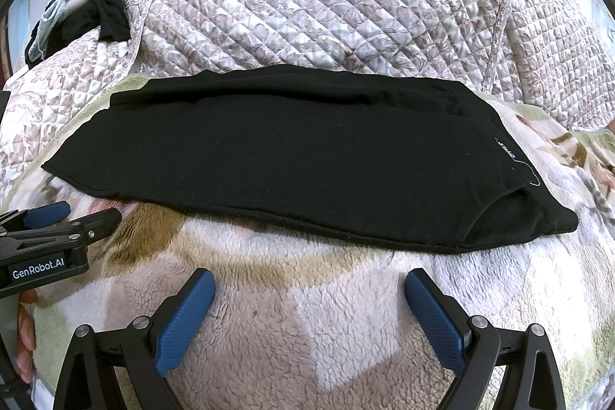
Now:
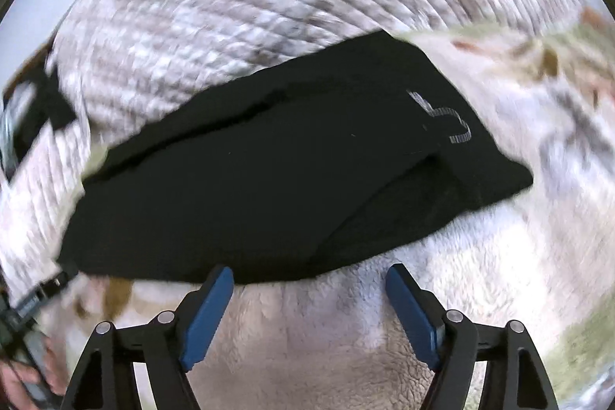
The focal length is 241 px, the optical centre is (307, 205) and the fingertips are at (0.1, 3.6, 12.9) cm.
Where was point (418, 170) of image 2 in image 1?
[511, 196]
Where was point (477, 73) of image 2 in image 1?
[535, 145]
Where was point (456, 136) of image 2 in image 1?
[533, 183]
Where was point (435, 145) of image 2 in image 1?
[521, 183]
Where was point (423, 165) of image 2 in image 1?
[517, 193]
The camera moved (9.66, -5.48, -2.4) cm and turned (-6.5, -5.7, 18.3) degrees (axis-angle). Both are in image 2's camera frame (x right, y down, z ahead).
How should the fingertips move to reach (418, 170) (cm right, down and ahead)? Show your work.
In image 1: (511, 196)
Lens distortion: too large to triangulate
Estimated depth ≈ 14.3 cm
Right of the camera ≈ 7.1 cm
Down from the camera ≈ -2.3 cm
From the fingertips = (right, down, depth) - fingertips = (7.1, -2.3, 14.3) - (0.1, 3.6, 12.9) = (7.0, -5.9, 1.4) cm
Between the fingers? no
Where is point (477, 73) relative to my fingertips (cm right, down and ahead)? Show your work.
In image 1: (535, 145)
Lens distortion: too large to triangulate
Estimated depth ≈ 18.7 cm
Right of the camera ≈ 18.9 cm
Down from the camera ≈ -14.6 cm
From the fingertips = (right, down, depth) - fingertips = (18.9, -14.6, 18.7) - (0.1, 3.6, 12.9) = (18.8, -18.2, 5.8) cm
Between the fingers? no
